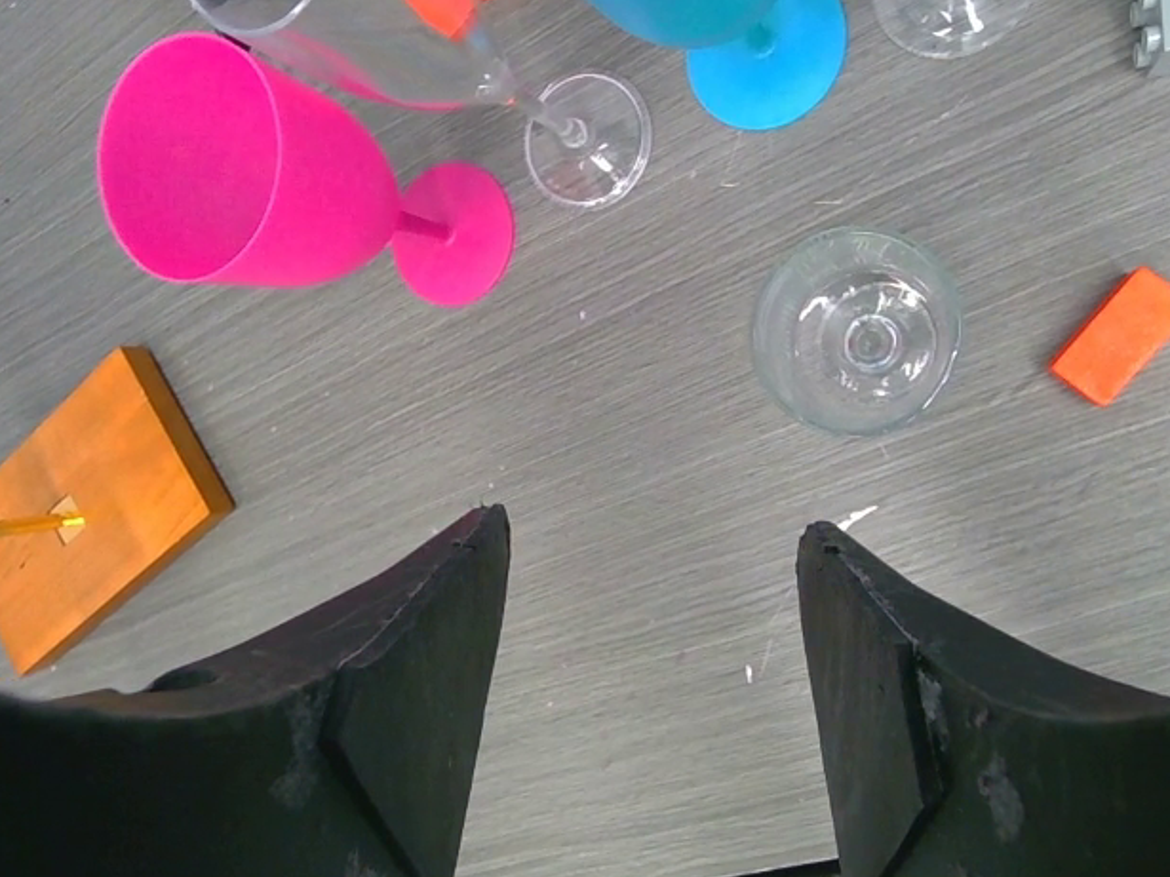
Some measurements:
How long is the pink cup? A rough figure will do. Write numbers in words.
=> one hundred seventy-eight millimetres
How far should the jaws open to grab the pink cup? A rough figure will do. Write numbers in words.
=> seventy-one millimetres
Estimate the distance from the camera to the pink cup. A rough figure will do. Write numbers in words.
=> three hundred twenty-seven millimetres
